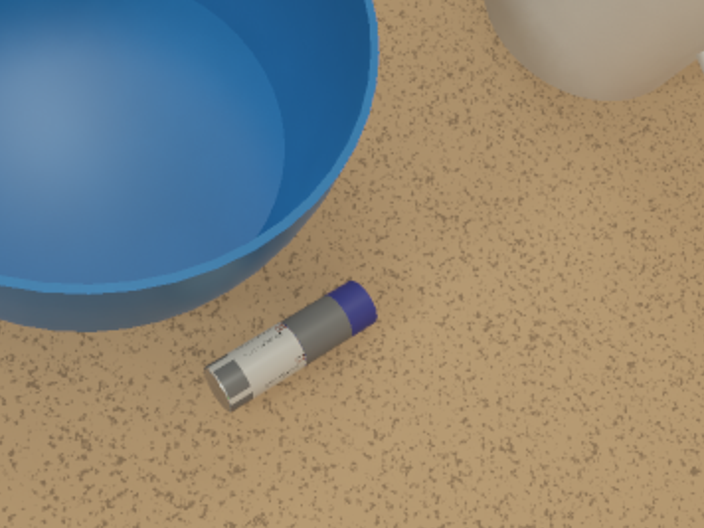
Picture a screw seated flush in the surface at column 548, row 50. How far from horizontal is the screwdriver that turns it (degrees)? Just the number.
6
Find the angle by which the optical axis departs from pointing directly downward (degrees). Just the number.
26
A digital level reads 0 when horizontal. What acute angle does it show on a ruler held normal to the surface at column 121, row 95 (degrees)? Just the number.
90
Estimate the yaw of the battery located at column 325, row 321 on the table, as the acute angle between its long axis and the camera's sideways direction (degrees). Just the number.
35
